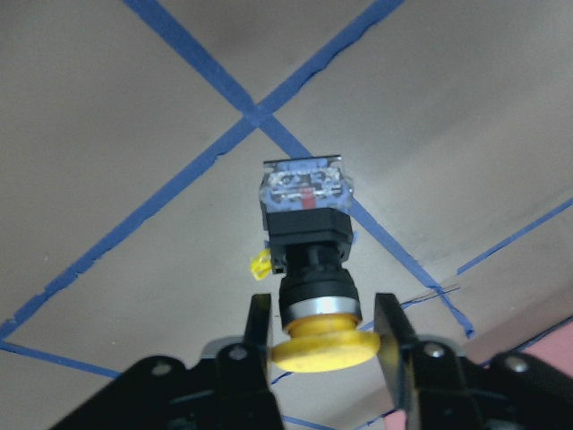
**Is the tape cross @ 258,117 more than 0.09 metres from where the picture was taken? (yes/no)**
yes

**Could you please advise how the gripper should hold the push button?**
Grip it gently by its sides, keeping the fingers off the face of the cap so it isn't pressed.

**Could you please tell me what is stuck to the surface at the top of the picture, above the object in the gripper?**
Crossing strips of tape

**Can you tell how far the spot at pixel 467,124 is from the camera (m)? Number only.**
0.25

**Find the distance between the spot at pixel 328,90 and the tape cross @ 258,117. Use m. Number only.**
0.04

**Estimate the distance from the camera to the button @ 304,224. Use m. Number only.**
0.15

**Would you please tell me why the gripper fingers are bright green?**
They aren't green; they're black.

